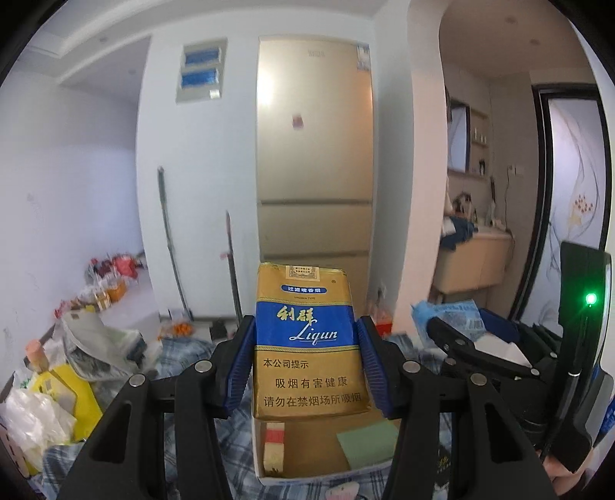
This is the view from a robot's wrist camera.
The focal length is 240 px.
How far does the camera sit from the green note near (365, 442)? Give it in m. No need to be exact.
0.26
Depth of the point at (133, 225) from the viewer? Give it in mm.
2708
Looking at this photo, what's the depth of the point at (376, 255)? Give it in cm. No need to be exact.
160
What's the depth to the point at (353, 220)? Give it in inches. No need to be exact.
41
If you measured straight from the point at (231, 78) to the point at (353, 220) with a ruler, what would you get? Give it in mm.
1210
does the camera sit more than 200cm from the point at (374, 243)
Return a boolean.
false
